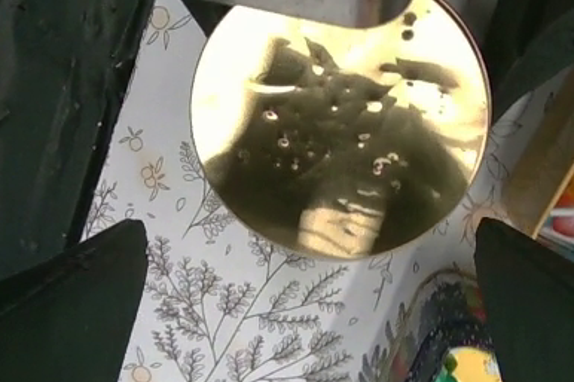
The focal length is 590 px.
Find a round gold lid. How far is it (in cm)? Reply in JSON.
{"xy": [339, 137], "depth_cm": 15.9}
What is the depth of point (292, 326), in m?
0.251
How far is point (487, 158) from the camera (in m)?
0.222
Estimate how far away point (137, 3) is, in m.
0.228
